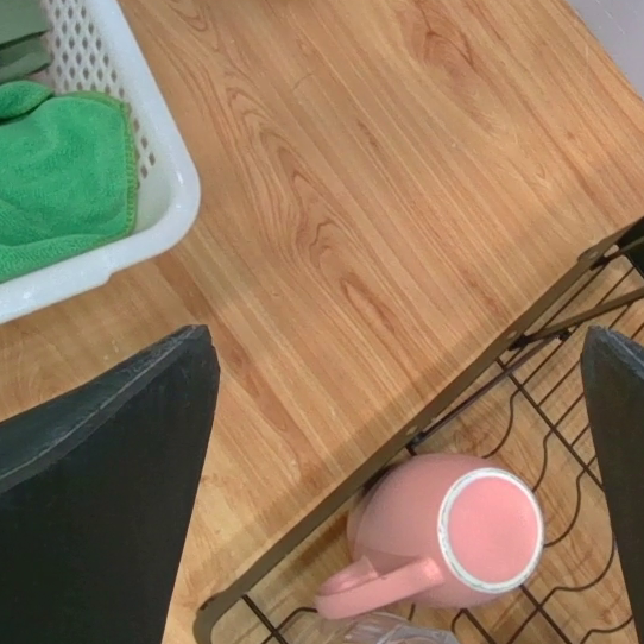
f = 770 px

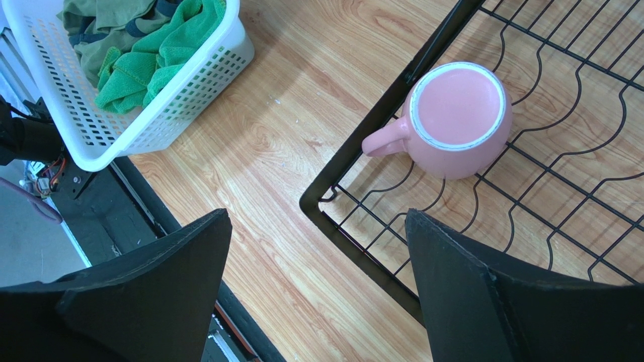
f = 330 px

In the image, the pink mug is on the right.
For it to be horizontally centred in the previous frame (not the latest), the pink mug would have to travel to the left.
